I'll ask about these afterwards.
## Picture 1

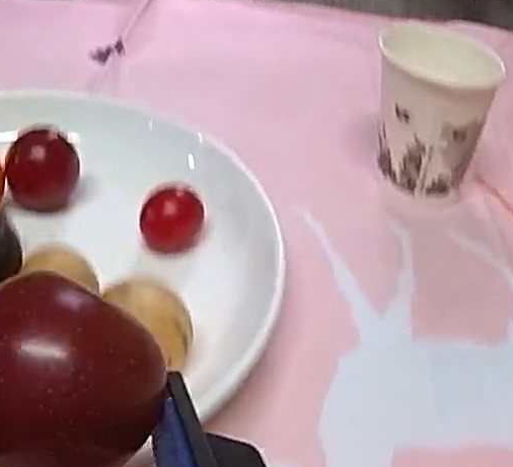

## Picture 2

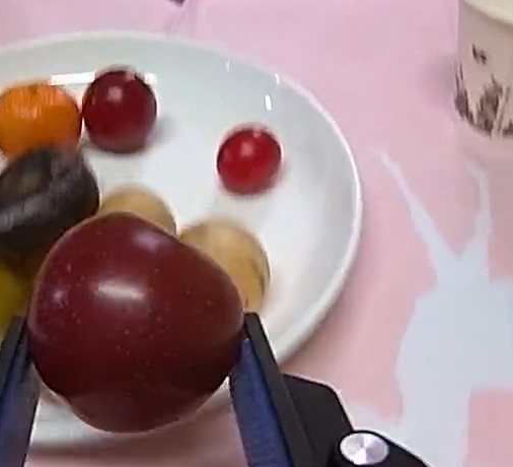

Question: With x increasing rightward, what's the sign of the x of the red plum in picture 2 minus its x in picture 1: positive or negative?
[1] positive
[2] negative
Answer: 1

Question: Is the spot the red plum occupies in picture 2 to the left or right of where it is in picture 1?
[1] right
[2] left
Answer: 1

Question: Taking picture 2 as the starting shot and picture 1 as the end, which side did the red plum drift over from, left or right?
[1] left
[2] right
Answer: 2

